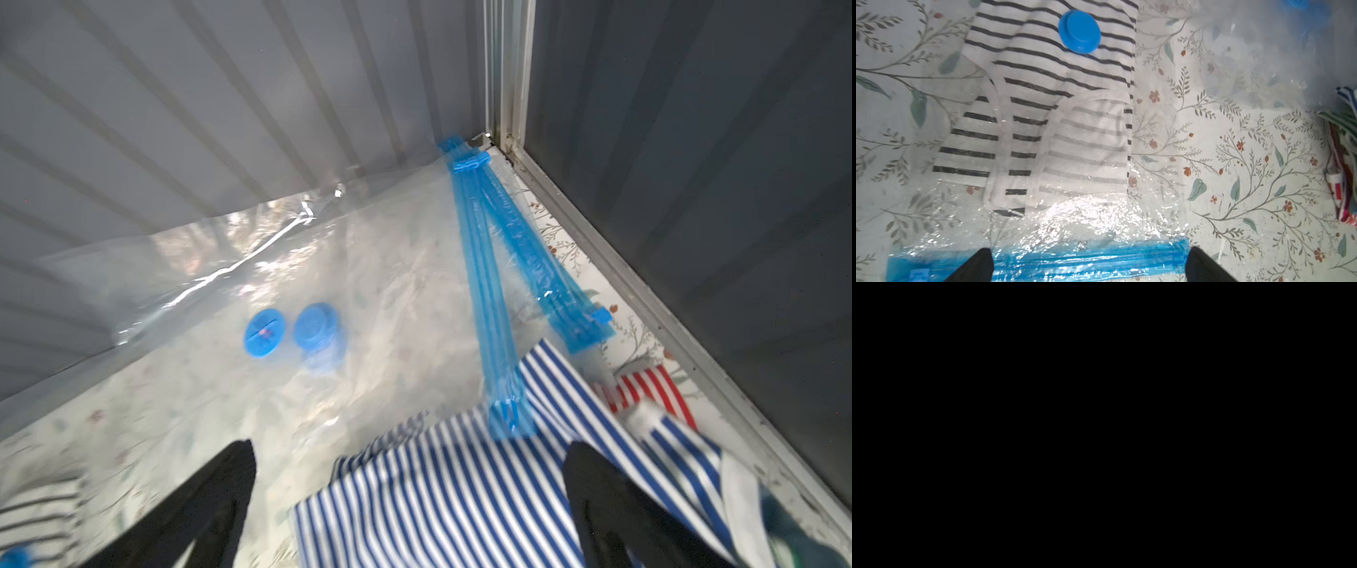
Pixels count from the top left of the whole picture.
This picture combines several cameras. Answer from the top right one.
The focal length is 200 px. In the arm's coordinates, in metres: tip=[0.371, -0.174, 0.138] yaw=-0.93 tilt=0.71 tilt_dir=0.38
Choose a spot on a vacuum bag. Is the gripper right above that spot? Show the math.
Vacuum bag: at (1095, 223)
Spot straight below the gripper: (1063, 221)
Offset right in the image ≈ 0.036 m
Offset up in the image ≈ -0.003 m
Image right, in the arm's axes = (cos(yaw), sin(yaw)) = (cos(-0.93), sin(-0.93)) = (0.598, -0.802)
Image up, in the arm's axes = (-sin(yaw), cos(yaw)) = (0.802, 0.598)
Move = offset right · image right + offset up · image up = 0.036 · (0.598, -0.802) + (-0.003) · (0.802, 0.598) = (0.019, -0.031) m
Target = tip + move = (0.371, -0.174) + (0.019, -0.031) = (0.390, -0.205) m
Distance to move = √(0.019² + (-0.031)²) = 0.036 m
Lined up (within 0.02 m)? 0.036 ≥ 0.02, so no
